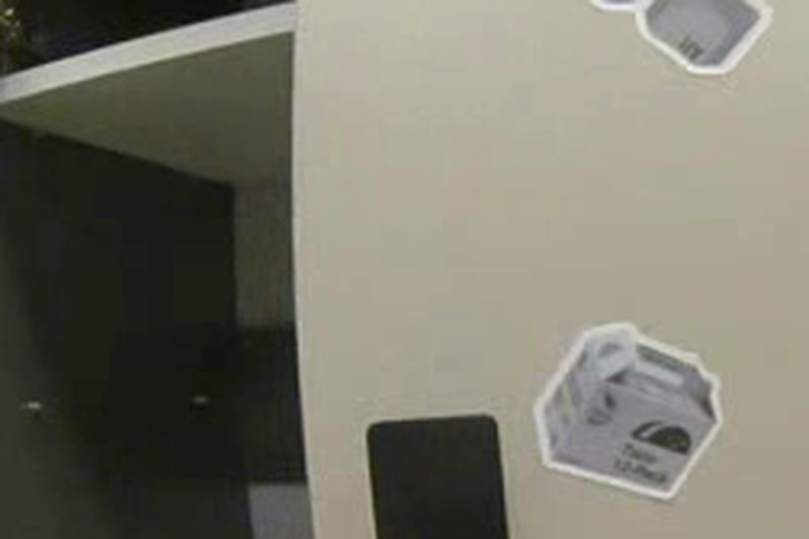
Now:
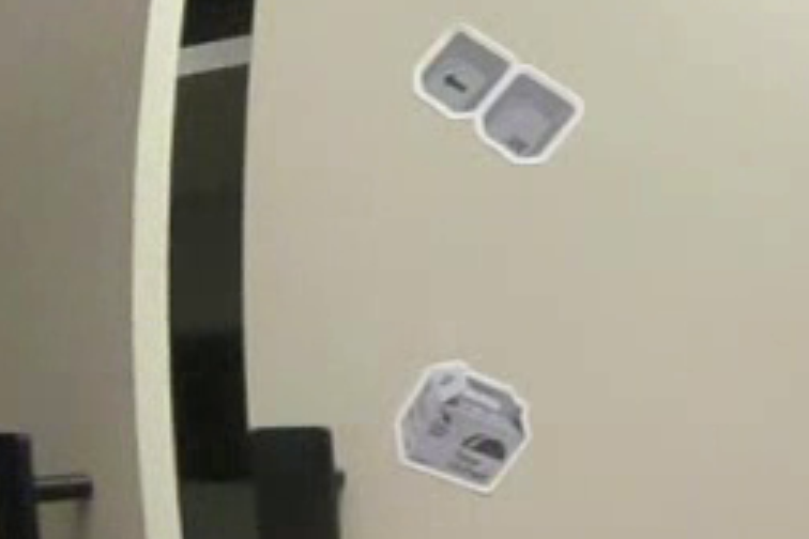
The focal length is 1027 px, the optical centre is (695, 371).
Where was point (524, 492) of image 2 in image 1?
[712, 484]
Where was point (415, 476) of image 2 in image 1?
[566, 480]
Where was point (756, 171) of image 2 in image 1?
out of view
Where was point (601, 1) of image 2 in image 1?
out of view
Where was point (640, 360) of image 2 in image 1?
out of view
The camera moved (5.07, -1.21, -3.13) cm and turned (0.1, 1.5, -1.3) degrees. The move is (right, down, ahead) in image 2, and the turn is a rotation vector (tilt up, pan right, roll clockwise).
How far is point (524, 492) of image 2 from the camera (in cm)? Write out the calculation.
Same point in image 1: (712, 484)
Lens distortion: too large to triangulate
Estimated depth ≈ 33.7 cm
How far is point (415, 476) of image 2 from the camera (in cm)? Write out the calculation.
Same point in image 1: (566, 480)
Lens distortion: too large to triangulate
Estimated depth ≈ 33.6 cm
